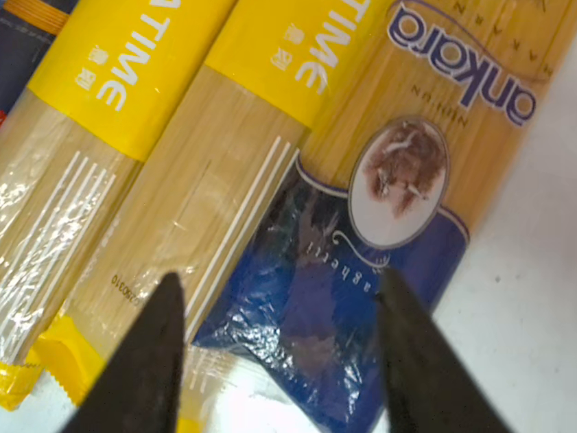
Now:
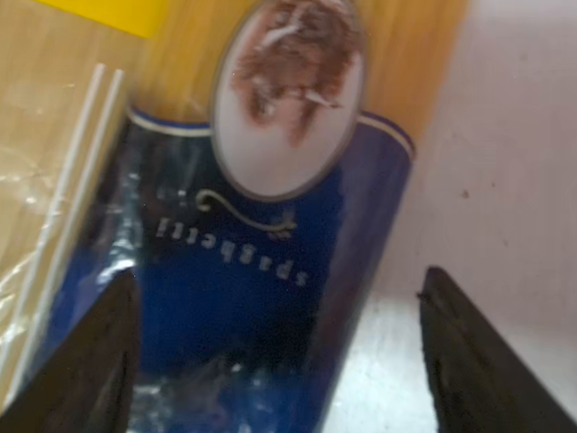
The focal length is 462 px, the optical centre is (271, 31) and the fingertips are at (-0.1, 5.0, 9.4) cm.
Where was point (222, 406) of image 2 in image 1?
[328, 370]
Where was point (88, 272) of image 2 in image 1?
[254, 265]
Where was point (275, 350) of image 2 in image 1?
[365, 344]
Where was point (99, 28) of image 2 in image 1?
[281, 114]
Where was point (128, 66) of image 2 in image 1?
[296, 142]
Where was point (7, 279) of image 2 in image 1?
[200, 258]
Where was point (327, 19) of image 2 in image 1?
[428, 143]
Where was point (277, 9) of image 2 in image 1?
[398, 131]
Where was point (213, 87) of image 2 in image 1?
[352, 168]
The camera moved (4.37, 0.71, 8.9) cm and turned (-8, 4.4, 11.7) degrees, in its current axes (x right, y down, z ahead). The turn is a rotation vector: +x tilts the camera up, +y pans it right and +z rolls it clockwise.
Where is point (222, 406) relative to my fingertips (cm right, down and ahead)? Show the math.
Same point in image 1: (328, 370)
Lens distortion: small
Without the rotation = (328, 370) rotated by (8, -4.4, -11.7) degrees = (344, 264)
Shift in y = 264 - 406 = -142 px
Pixels from centre = 264 - 31 = 233 px
Depth = (focal length × move down - pixels from centre × move ahead) / shift = (462 × 0.71 - 233 × 8.9) / (-142) = (328.02 - 2073.7) / (-142) = -1745.68 / (-142) = 12.3 cm
Right of the camera ≈ -1.3 cm
Down from the camera ≈ 9.4 cm
From the fingertips = (right, down, depth) - fingertips = (-1.3, 9.4, 12.3) - (-0.1, 5.0, 9.4) = (-1.2, 4.4, 2.9) cm
If I closed now, would that point be between the fingertips? no
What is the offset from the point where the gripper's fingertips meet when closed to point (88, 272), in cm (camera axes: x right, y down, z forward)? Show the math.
Same point in image 1: (254, 265)
Lens distortion: small
Without the rotation = (254, 265) rotated by (8, -4.4, -11.7) degrees = (259, 192)
Shift in x = 259 - 88 = 171 px
Pixels from centre = 259 - 271 = -12 px
Depth = (focal length × move right - pixels from centre × move ahead) / shift = (462 × 4.37 - (-12) × 8.9) / 171 = (2018.94 - (-106.8)) / 171 = 2125.74 / 171 = 12.4 cm
Right of the camera ≈ -4.9 cm
Down from the camera ≈ 6.1 cm
From the fingertips = (right, down, depth) - fingertips = (-4.9, 6.1, 12.4) - (-0.1, 5.0, 9.4) = (-4.8, 1.1, 3.0) cm
If I closed now, would that point be between the fingertips? no
